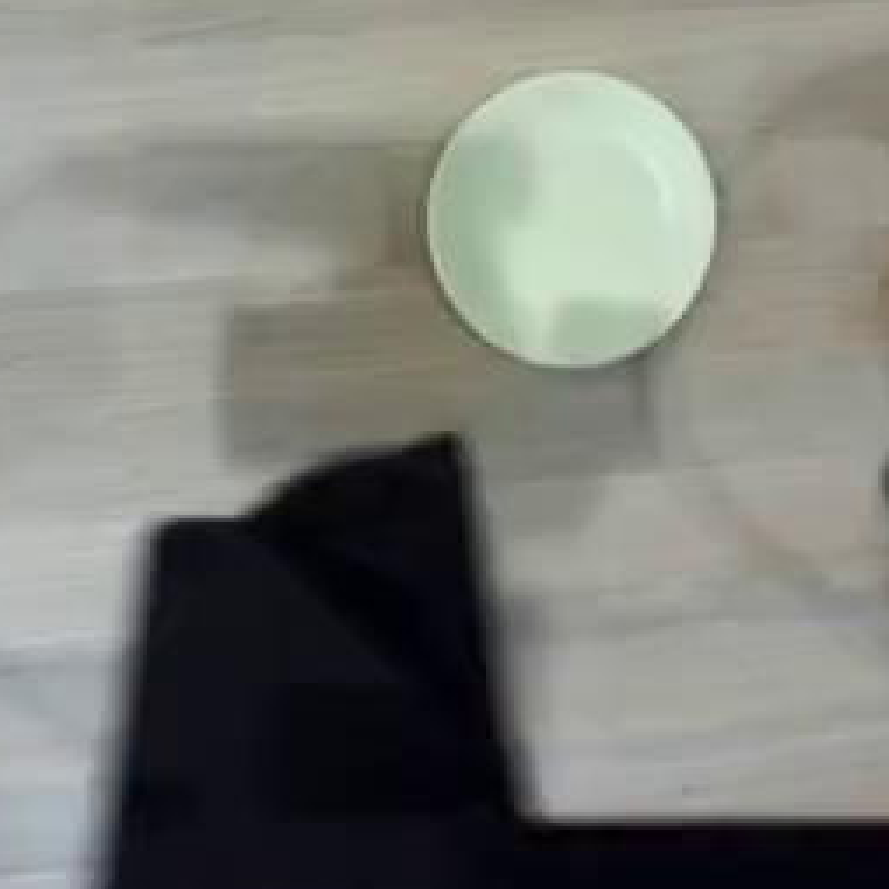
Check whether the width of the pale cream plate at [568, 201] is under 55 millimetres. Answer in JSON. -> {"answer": false}
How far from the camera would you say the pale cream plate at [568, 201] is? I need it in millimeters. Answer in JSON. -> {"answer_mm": 503}
